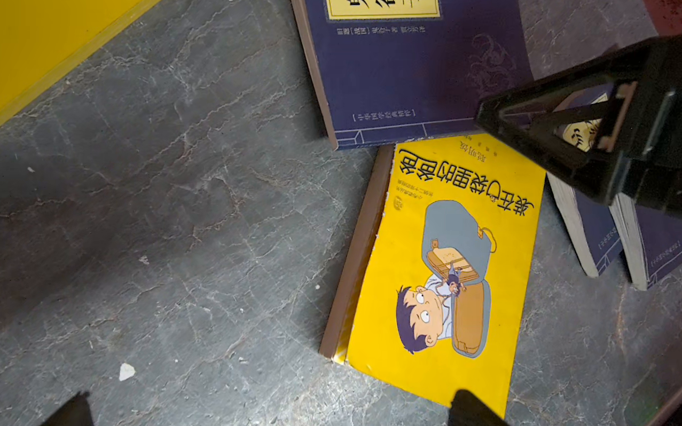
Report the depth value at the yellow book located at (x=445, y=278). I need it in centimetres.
27.0 centimetres.
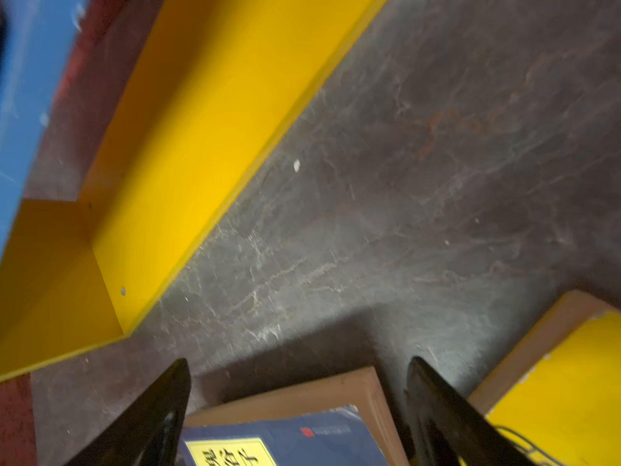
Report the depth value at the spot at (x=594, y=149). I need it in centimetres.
12.8 centimetres.
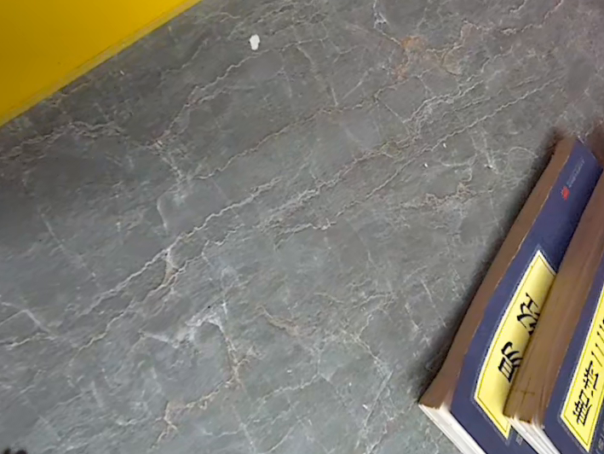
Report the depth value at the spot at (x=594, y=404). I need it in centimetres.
30.7 centimetres.
